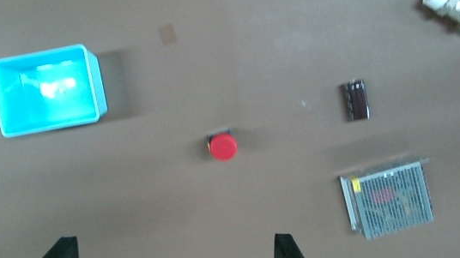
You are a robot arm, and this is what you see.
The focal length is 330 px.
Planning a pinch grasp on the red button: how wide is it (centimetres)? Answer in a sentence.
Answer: A gripper closing on the red button needs an opening of about 4.0 cm.
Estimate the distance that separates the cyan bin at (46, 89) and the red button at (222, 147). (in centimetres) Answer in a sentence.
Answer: The estimated distance from the red button to the cyan bin is 30.4 cm.
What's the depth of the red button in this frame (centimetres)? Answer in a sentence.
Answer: The image puts the red button at a depth of 47.3 cm.
